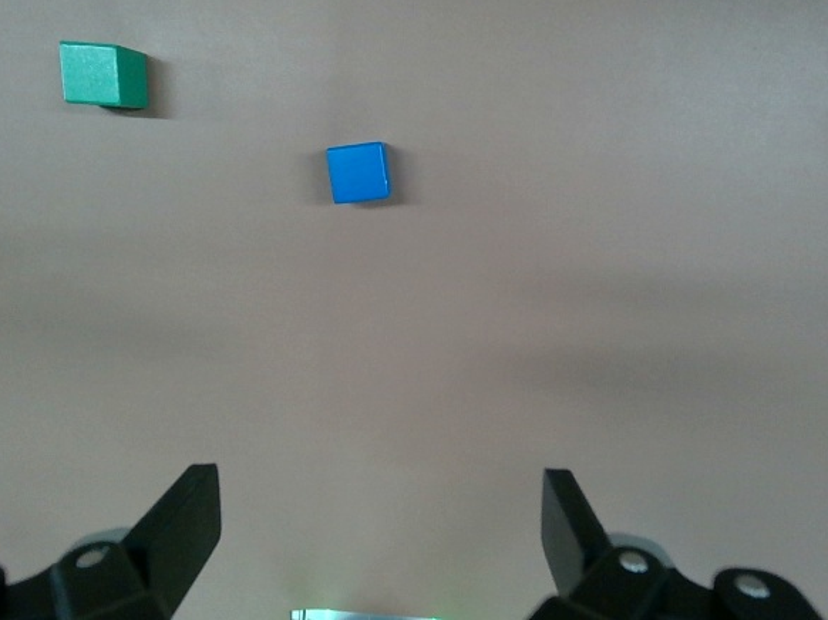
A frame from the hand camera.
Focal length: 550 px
in-plane offset from the gripper's centerline to the blue block at pixel (357, 165) (centimeters): left 4.4; up 12.3
approach-axis distance from fingertips to the blue block at pixel (357, 165) (centimeters): 33.8
